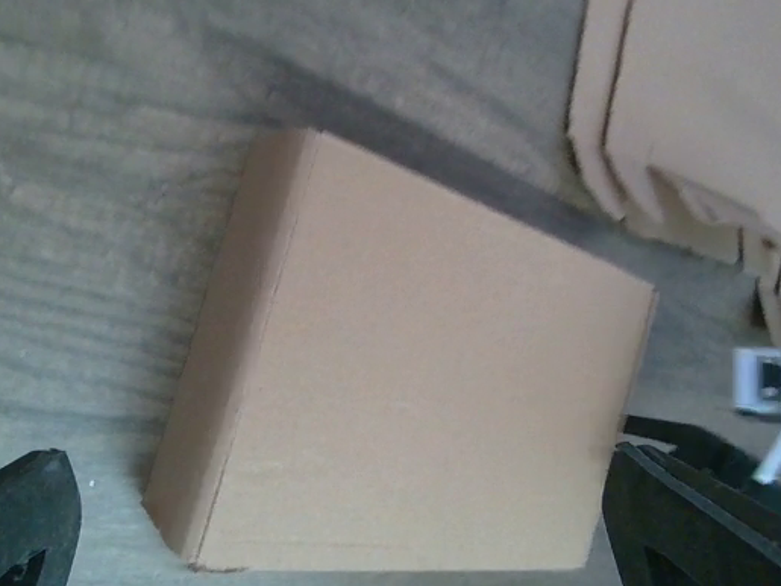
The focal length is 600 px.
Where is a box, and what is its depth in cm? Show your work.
Position in the image: (411, 366)
Edge pixels: (352, 570), (465, 199)
Size in the image = sqrt((465 - 352)**2 + (570 - 199)**2) = 388 px
Physical size ~ 17.7 cm
Depth = focal length * physical size / size in the image = 600 * 17.7 / 388 = 27.4 cm
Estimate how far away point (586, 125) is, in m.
0.41
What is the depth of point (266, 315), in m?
0.24
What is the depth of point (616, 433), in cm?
36.0
